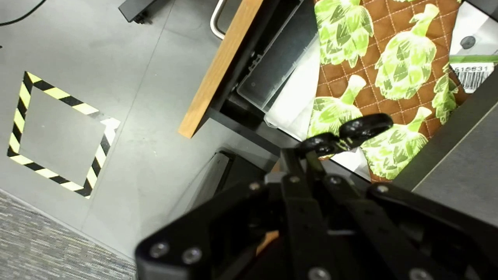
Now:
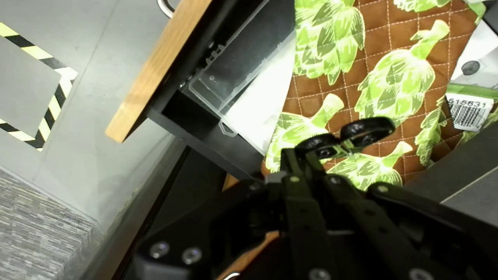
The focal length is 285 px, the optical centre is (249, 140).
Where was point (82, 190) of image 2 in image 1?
[126, 233]
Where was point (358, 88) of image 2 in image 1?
[375, 67]
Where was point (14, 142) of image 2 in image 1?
[65, 192]
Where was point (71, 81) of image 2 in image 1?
[115, 129]
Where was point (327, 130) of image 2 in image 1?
[354, 106]
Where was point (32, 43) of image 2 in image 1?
[81, 101]
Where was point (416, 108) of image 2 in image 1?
[427, 76]
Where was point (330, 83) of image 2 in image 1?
[351, 66]
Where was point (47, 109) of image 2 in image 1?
[94, 158]
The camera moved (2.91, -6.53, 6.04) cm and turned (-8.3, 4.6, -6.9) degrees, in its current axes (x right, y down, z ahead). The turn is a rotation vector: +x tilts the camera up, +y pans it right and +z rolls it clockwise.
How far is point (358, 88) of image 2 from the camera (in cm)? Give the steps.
In image 1: (375, 67)
Lens distortion: small
Corrected for the turn = (375, 67) rotated by (8.3, -4.6, 6.9) degrees = (364, 39)
Disparity in y = 39 - 88 = -49 px
Pixels from centre = 39 - 140 = -101 px
Depth = (focal length × move down - pixels from centre × move ahead) / disparity = (285 × (-6.53) - (-101) × 6.04) / (-49) = (-1861.05 - (-610.04)) / (-49) = -1251.01 / (-49) = 25.5 cm
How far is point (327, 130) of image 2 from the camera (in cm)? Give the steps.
In image 1: (354, 106)
Lens distortion: small
Corrected for the turn = (354, 106) rotated by (8.3, -4.6, 6.9) degrees = (337, 76)
Disparity in y = 76 - 130 = -54 px
Pixels from centre = 76 - 140 = -64 px
Depth = (focal length × move down - pixels from centre × move ahead) / disparity = (285 × (-6.53) - (-64) × 6.04) / (-54) = (-1861.05 - (-386.56)) / (-54) = -1474.49 / (-54) = 27.3 cm
